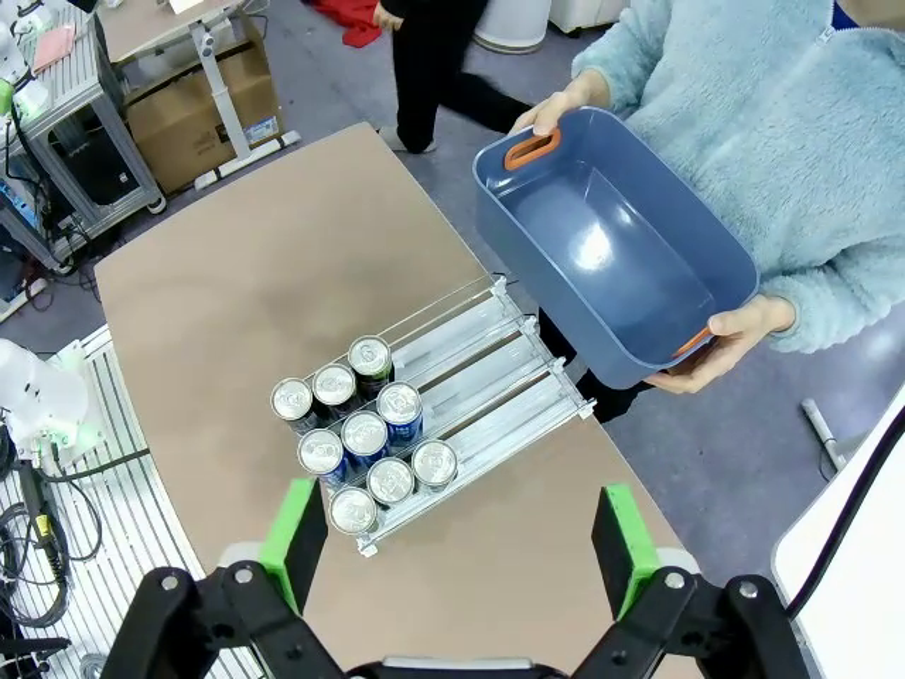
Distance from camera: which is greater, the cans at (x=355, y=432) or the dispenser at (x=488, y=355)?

dispenser

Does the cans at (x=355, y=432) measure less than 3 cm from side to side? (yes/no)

No.

